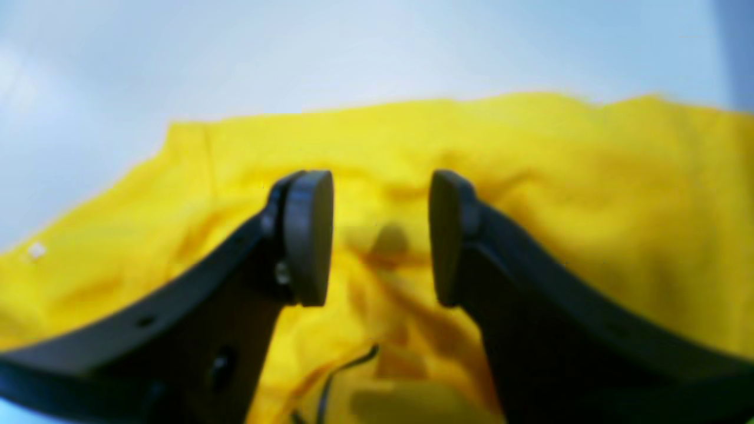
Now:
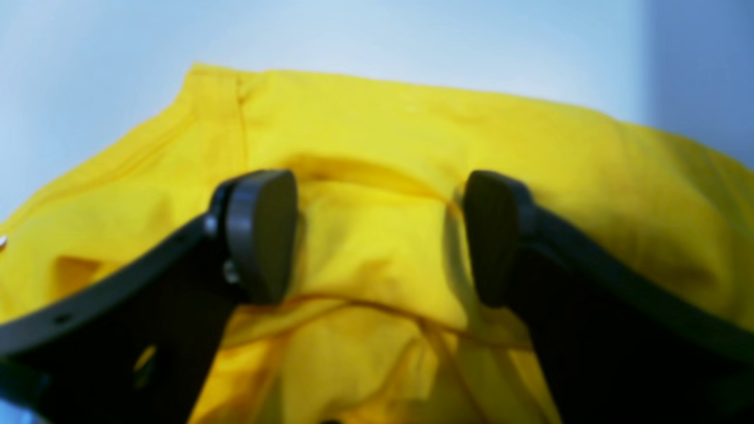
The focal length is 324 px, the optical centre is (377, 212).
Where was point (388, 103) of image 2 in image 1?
[512, 172]
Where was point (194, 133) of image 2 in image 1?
[368, 181]
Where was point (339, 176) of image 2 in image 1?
hidden
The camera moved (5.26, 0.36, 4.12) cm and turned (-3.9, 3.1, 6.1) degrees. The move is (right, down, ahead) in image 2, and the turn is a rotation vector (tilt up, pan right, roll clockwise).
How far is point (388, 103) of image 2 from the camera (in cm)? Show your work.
Match in image 1: (512, 172)
Lens distortion: small
Corrected for the turn = (512, 172) rotated by (3.9, -3.1, -6.1) degrees = (487, 137)
Parallax in x = 487 - 388 = 99 px
Pixels from centre = 487 - 377 = 110 px
Depth = (focal length * move right - pixels from centre * move ahead) / parallax = (324 * 5.26 - 110 * 4.12) / 99 = (1704.24 - 453.2) / 99 = 1251.04 / 99 = 12.6 cm
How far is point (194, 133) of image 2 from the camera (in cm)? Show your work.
Match in image 1: (368, 181)
Lens distortion: small
Corrected for the turn = (368, 181) rotated by (3.9, -3.1, -6.1) degrees = (346, 161)
Parallax in x = 346 - 194 = 152 px
Pixels from centre = 346 - 377 = -31 px
Depth = (focal length * move right - pixels from centre * move ahead) / parallax = (324 * 5.26 - (-31) * 4.12) / 152 = (1704.24 - (-127.72)) / 152 = 1831.96 / 152 = 12.1 cm
